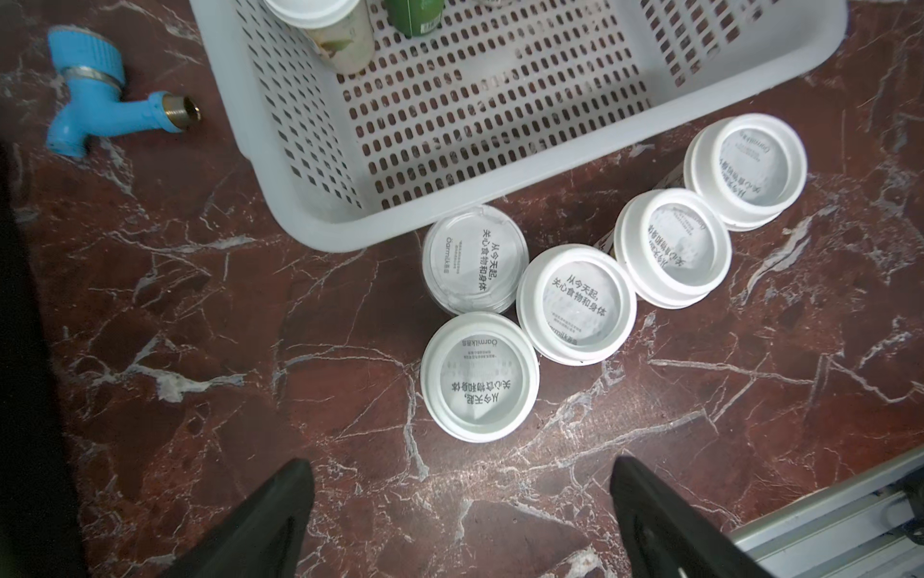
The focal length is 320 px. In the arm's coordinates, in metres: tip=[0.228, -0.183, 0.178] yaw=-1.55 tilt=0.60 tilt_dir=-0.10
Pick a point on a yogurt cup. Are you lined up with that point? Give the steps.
Yogurt cup: pixel (479, 366)
Where the gripper would land if it went straight down: (448, 402)
Offset right in the picture ≈ 0.019 m
Offset up in the picture ≈ 0.019 m
Picture right, in the arm's axes = (cos(yaw), sin(yaw)) = (cos(-1.55), sin(-1.55)) = (0.021, -1.000)
Picture up, in the arm's axes = (-sin(yaw), cos(yaw)) = (1.000, 0.021)
Move = offset right * picture right + offset up * picture up = 0.019 * (0.021, -1.000) + 0.019 * (1.000, 0.021) = (0.019, -0.019) m
Goal = tip + move = (0.228, -0.183) + (0.019, -0.019) = (0.247, -0.202) m
Distance to move = sqrt(0.019^2 + (-0.019)^2) = 0.027 m
Lined up (within 0.02 m)? 0.027 >= 0.02, so no
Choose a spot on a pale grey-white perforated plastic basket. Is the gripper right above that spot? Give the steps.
Pale grey-white perforated plastic basket: pixel (534, 85)
Where the gripper would land if it went straight down: (448, 402)
Offset right in the picture ≈ 0.077 m
Offset up in the picture ≈ 0.237 m
Picture right, in the arm's axes = (cos(yaw), sin(yaw)) = (cos(-1.55), sin(-1.55)) = (0.021, -1.000)
Picture up, in the arm's axes = (-sin(yaw), cos(yaw)) = (1.000, 0.021)
Move = offset right * picture right + offset up * picture up = 0.077 * (0.021, -1.000) + 0.237 * (1.000, 0.021) = (0.239, -0.072) m
Goal = tip + move = (0.228, -0.183) + (0.239, -0.072) = (0.467, -0.255) m
Distance to move = sqrt(0.239^2 + (-0.072)^2) = 0.250 m
Lined up (within 0.02 m)? 0.250 >= 0.02, so no
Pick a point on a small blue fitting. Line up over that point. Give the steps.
Small blue fitting: pixel (84, 55)
Where the gripper would land if it went straight down: (448, 402)
Offset right in the picture ≈ -0.268 m
Offset up in the picture ≈ 0.229 m
Picture right, in the arm's axes = (cos(yaw), sin(yaw)) = (cos(-1.55), sin(-1.55)) = (0.021, -1.000)
Picture up, in the arm's axes = (-sin(yaw), cos(yaw)) = (1.000, 0.021)
Move = offset right * picture right + offset up * picture up = -0.268 * (0.021, -1.000) + 0.229 * (1.000, 0.021) = (0.223, 0.273) m
Goal = tip + move = (0.228, -0.183) + (0.223, 0.273) = (0.451, 0.090) m
Distance to move = sqrt(0.223^2 + 0.273^2) = 0.353 m
Lined up to begin with (within 0.02 m)? 0.353 >= 0.02, so no
